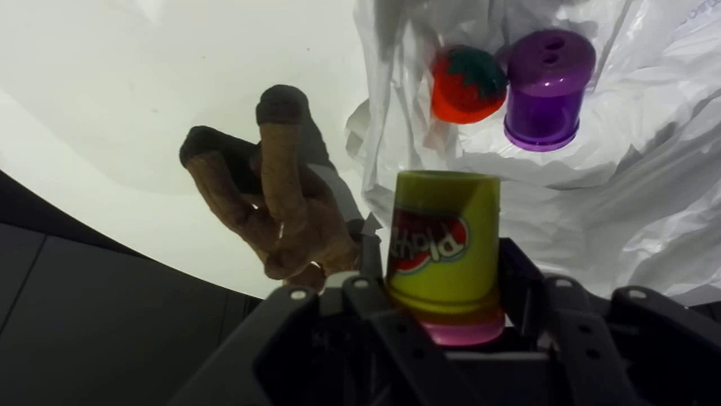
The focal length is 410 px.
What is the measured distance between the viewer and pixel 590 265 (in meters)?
0.291

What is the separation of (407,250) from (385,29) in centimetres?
11.3

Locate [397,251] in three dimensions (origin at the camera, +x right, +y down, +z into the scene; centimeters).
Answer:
(1.2, 1.6, 14.3)

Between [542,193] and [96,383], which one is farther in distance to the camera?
[96,383]

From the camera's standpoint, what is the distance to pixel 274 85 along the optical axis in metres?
0.278

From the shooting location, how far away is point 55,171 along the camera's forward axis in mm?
358

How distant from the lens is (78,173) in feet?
1.183

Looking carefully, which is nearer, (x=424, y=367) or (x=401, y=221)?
(x=424, y=367)

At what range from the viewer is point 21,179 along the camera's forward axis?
1.206ft

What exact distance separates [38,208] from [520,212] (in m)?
2.170

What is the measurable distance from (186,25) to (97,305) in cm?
215.1

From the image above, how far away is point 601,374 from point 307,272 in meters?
0.319

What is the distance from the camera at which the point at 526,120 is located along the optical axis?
259 mm

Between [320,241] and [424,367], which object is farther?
[320,241]

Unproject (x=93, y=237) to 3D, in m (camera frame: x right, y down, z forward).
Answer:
(-1.359, 0.159, 2.088)

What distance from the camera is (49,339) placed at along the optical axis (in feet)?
5.908

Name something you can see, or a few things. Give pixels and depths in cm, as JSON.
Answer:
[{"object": "purple pot", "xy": [543, 115], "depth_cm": 25.2}, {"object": "strawberry", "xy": [469, 87], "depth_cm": 23.9}, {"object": "pink-lidded Play-Doh tub", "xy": [445, 248], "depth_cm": 13.4}, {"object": "plastic bag", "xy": [608, 237], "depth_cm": 29.9}]

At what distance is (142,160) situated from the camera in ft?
1.132
